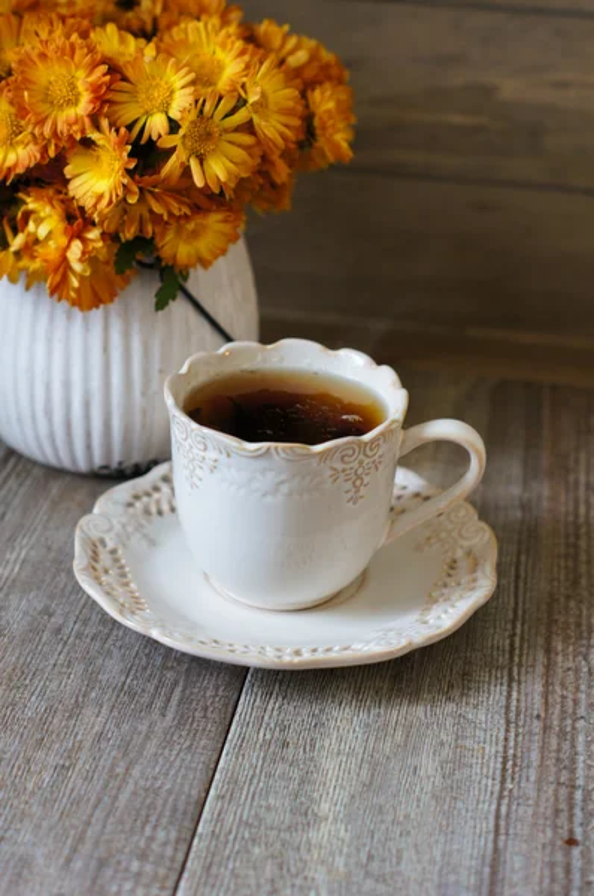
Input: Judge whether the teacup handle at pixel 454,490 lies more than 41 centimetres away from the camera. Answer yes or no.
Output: yes
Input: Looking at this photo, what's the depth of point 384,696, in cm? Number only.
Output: 55.8
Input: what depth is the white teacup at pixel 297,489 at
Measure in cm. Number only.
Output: 54.8
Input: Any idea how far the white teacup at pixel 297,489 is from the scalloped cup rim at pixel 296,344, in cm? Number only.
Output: 7.7
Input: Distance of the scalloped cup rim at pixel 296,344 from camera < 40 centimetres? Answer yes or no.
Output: no
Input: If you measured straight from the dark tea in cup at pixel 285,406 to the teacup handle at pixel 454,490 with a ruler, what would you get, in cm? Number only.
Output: 6.9
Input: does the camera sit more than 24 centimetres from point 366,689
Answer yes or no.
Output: yes
